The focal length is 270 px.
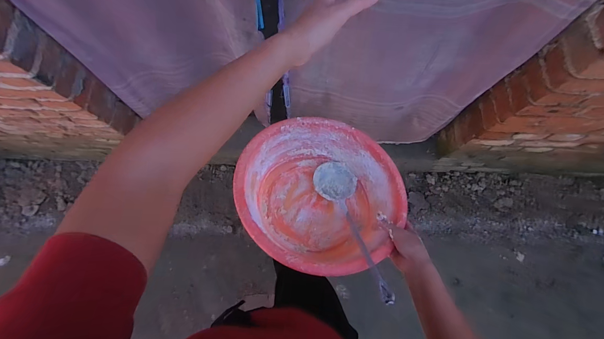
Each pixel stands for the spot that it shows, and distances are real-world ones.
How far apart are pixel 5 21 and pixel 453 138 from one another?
4.763ft

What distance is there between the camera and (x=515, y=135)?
0.984 metres

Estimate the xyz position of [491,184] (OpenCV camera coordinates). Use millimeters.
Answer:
(998, 81, 1444)

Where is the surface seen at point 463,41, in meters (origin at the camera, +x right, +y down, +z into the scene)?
(0.466, -0.371, 0.792)

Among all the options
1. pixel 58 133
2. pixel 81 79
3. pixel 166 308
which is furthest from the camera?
pixel 166 308

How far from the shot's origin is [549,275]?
54.54 inches

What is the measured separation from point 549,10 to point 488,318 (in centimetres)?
133.9

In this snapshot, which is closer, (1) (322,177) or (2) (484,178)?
(1) (322,177)

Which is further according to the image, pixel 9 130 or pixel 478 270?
pixel 478 270

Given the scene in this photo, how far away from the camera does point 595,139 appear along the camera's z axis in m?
0.993

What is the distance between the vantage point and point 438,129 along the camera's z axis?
1222 mm

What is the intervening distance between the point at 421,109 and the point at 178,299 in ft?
4.583

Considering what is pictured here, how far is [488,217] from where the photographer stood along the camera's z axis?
144.3cm

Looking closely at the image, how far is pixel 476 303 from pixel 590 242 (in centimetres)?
68.8

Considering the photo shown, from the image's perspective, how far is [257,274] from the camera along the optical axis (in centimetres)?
138.3

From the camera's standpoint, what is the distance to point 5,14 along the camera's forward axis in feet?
2.051

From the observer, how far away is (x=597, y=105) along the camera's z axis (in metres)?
0.775

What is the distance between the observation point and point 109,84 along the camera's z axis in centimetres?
94.1

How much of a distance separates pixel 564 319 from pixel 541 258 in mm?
285

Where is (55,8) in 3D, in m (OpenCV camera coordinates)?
(-0.605, -0.395, 0.673)

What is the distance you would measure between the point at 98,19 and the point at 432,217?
5.151 feet

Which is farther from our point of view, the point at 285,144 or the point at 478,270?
the point at 478,270

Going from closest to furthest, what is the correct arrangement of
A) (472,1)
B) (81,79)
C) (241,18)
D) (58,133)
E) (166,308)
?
(472,1) < (241,18) < (81,79) < (58,133) < (166,308)
